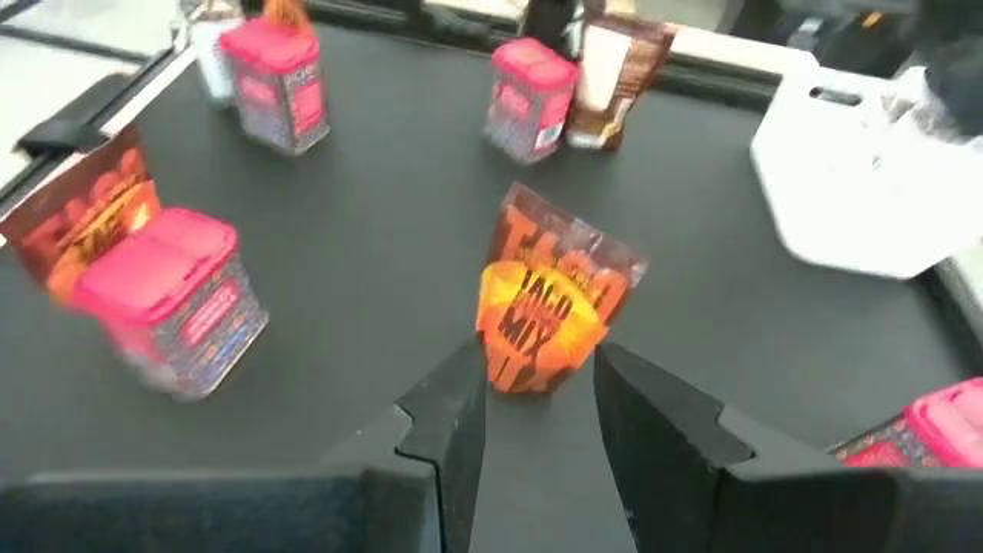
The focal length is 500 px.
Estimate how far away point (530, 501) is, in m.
0.274
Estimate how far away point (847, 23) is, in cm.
184.2
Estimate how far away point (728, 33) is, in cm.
211.4
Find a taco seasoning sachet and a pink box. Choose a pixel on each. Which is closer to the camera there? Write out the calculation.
Taco seasoning sachet: at (561, 275), depth ≈ 25.6 cm
Pink box: at (165, 291), depth ≈ 23.0 cm
Compare the depths: 23.0 < 25.6
Answer: pink box
